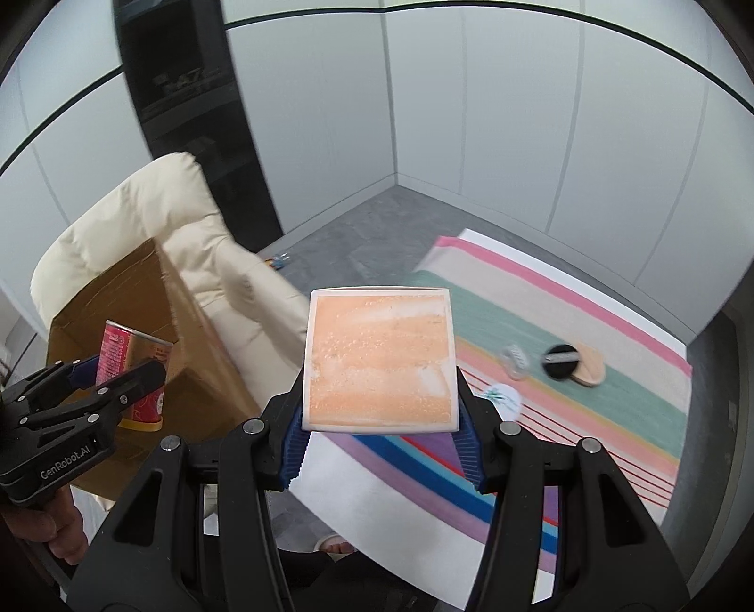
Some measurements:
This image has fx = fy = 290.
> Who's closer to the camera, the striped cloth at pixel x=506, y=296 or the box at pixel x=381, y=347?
the box
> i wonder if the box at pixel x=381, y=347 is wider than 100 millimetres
no
